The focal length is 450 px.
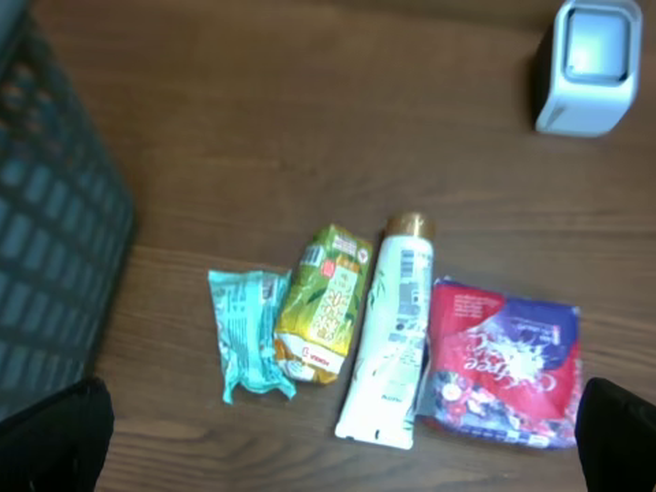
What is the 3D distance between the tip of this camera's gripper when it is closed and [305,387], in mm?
334

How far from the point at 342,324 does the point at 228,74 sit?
0.347 meters

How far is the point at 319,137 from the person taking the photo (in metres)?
0.516

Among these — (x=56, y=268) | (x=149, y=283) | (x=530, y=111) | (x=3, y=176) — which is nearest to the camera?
(x=3, y=176)

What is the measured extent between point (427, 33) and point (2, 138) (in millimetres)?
505

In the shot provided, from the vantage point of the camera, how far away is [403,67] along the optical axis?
0.555m

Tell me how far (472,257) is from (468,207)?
2.32 inches

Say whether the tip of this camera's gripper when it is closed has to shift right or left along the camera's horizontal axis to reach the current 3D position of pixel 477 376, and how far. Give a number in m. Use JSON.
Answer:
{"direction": "right", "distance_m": 0.120}

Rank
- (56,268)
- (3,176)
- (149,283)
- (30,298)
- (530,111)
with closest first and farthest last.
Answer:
(3,176) < (30,298) < (56,268) < (149,283) < (530,111)

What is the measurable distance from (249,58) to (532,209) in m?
0.386

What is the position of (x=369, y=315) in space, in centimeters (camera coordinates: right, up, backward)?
(3.9, -6.5, -41.6)

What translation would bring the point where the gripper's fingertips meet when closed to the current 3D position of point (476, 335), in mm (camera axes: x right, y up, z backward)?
(122, -40, -268)

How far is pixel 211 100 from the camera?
0.535 metres

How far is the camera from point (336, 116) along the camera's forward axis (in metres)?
0.527

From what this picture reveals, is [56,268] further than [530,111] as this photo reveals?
No

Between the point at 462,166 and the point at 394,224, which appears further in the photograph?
the point at 462,166

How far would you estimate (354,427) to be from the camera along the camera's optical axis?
1.220 ft

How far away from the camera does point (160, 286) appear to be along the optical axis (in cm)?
44.9

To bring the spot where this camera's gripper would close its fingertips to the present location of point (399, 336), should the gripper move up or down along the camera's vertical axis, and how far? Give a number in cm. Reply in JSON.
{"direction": "down", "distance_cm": 4.6}

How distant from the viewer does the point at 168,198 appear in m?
0.486

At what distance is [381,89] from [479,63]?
0.133 metres

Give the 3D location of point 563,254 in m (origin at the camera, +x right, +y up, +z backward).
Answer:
(0.249, -0.010, -0.462)

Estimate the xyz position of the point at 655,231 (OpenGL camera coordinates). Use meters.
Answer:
(0.356, 0.016, -0.472)

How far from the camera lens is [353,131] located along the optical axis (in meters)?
0.519

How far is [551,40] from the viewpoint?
48.4 centimetres

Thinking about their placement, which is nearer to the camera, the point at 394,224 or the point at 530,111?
the point at 394,224

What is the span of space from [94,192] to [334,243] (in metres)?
0.200
